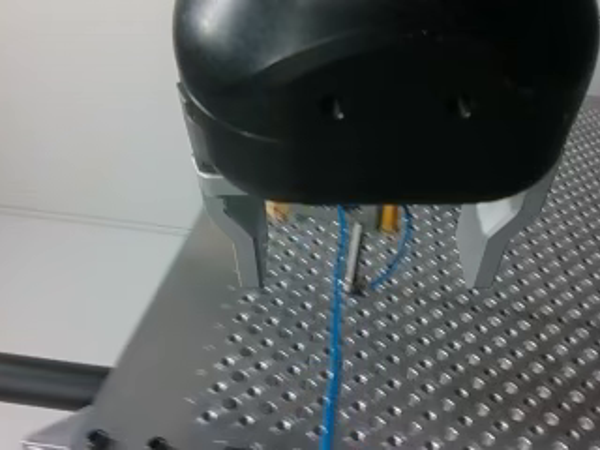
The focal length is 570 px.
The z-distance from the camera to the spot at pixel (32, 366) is 36.6 centimeters.
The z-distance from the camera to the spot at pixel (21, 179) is 164.5 centimeters.
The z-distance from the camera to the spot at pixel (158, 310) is 37.9 centimeters.
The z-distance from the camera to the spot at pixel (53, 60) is 144.5 centimeters.
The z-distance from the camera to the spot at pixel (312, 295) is 40.2 centimeters.
